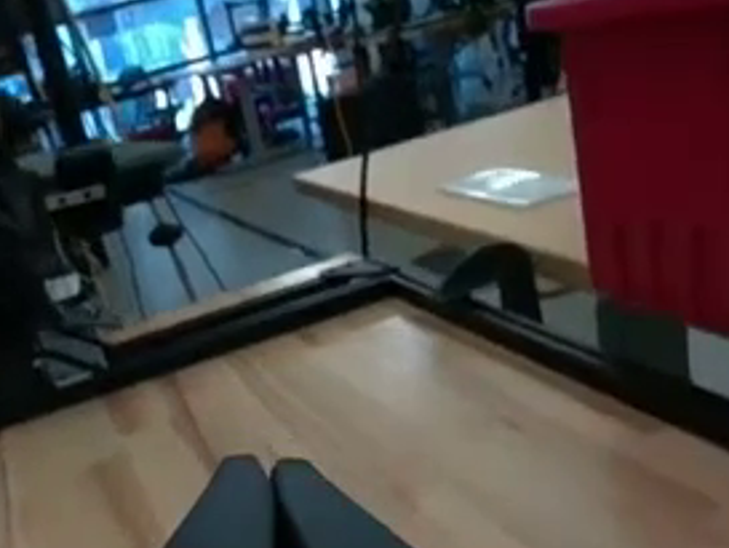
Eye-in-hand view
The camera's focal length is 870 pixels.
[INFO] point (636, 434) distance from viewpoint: 55.4 centimetres.
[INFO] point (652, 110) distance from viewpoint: 56.7 centimetres.
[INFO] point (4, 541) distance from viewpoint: 54.3 centimetres.
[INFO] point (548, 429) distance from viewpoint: 57.7 centimetres.
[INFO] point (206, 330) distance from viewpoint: 84.0 centimetres.
